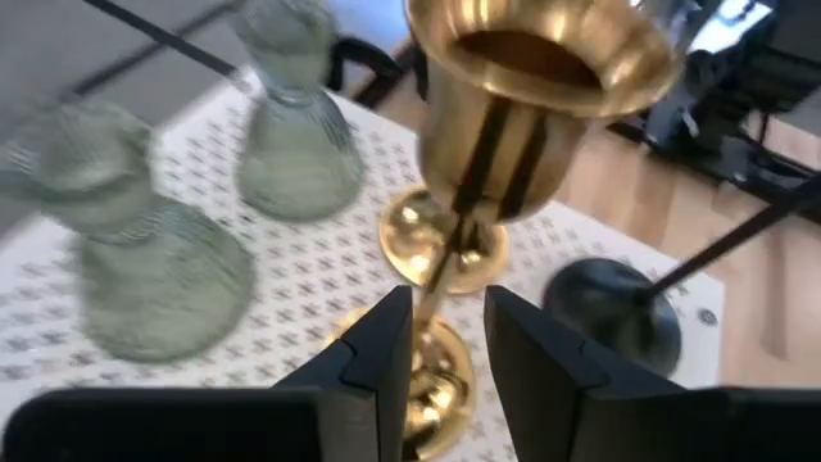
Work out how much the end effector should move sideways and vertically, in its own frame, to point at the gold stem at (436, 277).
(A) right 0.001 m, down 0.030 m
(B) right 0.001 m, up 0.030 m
A
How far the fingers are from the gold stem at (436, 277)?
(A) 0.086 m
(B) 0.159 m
A
